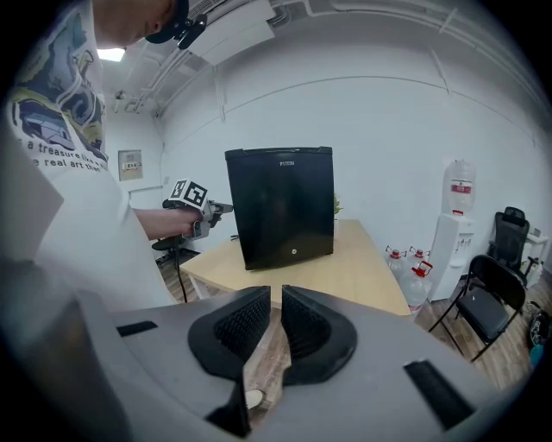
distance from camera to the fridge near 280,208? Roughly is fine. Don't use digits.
forty-nine centimetres
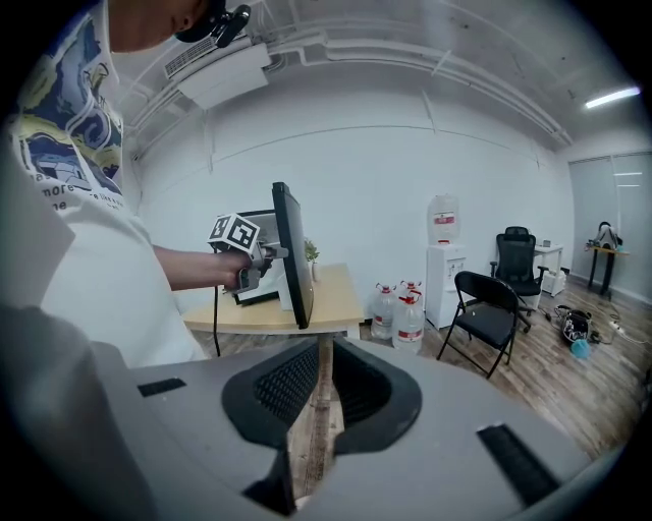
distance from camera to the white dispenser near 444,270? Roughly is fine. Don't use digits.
one hundred twenty-one centimetres
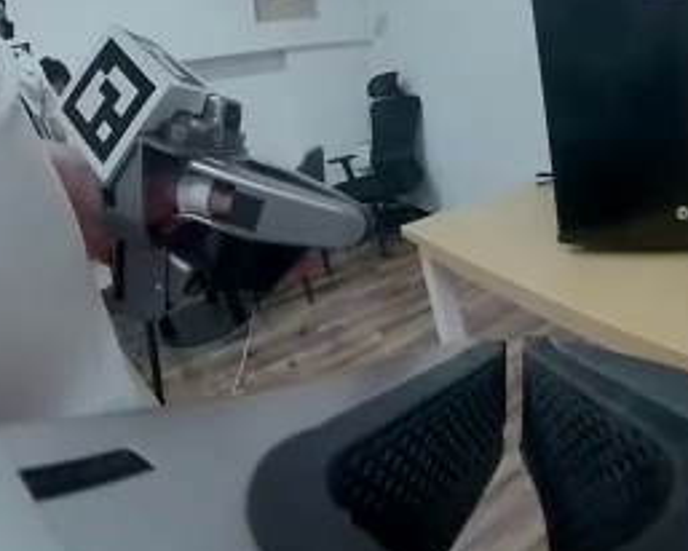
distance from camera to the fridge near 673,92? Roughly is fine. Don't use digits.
thirty-eight centimetres
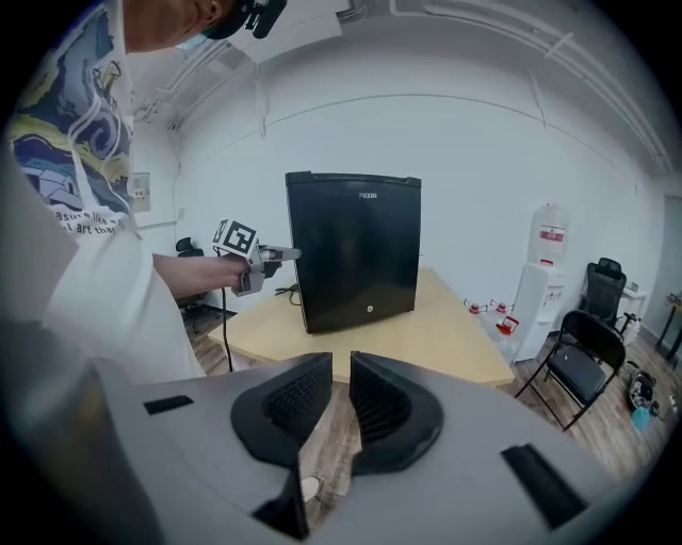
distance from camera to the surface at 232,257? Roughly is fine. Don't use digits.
thirty centimetres
